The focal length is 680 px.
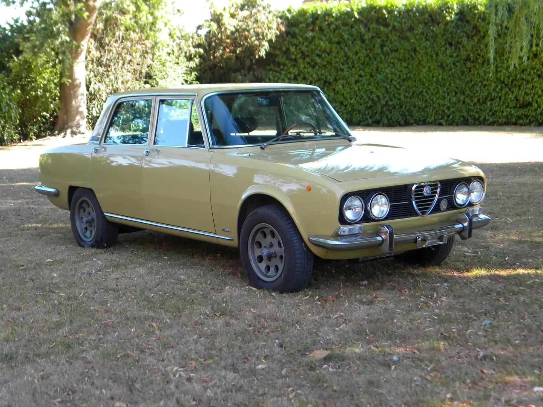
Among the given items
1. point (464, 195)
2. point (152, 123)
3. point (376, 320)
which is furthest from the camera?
point (152, 123)

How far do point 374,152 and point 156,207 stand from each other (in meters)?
2.12

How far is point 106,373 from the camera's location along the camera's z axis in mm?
3975

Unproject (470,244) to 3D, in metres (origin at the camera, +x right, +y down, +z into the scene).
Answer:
(2.04, 0.42, 6.96)

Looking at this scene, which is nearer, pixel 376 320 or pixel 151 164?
pixel 376 320

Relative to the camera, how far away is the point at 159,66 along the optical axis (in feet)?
72.7

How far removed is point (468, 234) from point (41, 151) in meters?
14.5

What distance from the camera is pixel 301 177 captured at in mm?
5133

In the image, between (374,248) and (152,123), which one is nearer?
(374,248)

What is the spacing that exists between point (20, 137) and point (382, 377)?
61.5 feet

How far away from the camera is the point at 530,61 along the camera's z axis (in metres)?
19.3

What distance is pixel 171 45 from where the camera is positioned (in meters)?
22.3

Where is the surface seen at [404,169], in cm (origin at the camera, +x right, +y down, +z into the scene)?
(105, -27, 537)

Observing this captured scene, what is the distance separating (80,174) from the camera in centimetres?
737

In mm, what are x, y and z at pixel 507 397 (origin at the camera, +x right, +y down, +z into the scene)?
(1212, 995, 3480)

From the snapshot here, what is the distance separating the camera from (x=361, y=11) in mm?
21250

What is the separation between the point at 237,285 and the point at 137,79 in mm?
17718

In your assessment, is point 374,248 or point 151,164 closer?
point 374,248

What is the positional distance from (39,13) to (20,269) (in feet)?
43.5

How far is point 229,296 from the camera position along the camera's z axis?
540 cm

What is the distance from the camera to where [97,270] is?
21.1ft

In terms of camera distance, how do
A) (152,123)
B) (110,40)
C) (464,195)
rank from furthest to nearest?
(110,40), (152,123), (464,195)

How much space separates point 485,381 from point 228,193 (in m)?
2.76
